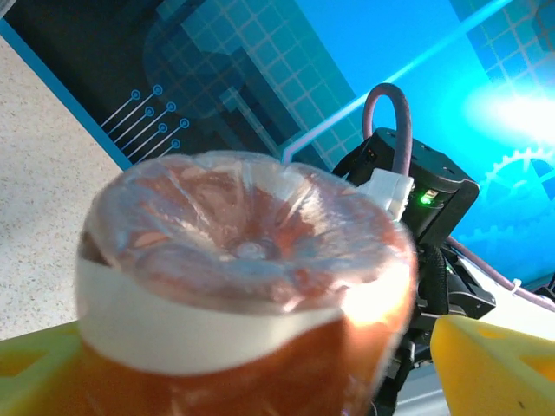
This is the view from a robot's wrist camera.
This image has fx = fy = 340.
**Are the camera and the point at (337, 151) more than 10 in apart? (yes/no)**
Yes.

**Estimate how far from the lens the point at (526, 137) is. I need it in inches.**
It's about 23.1 in away.

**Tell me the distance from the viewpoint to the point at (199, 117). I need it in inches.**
Maybe 24.1 in.

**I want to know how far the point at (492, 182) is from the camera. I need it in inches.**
It's about 24.5 in away.

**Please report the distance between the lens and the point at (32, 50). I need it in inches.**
It's roughly 23.2 in from the lens.

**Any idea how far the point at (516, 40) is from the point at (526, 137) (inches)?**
They're about 6.5 in apart.

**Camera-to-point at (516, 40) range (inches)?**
The depth is 20.9 in.

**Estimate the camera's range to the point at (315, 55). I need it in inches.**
22.0 in or so.

